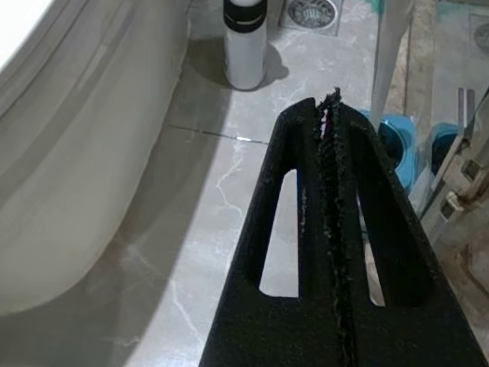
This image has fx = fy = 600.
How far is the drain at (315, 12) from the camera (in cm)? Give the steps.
Real span ~ 8.1 cm
Edges: (287, 12), (336, 12)
Span in pixels = 336 - 287 = 49 px
Depth = focal length * real span / span in pixels = 600 * 8.1 / 49 = 99.2 cm
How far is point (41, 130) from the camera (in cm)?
44.8
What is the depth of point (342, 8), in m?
0.994
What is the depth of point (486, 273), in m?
0.717
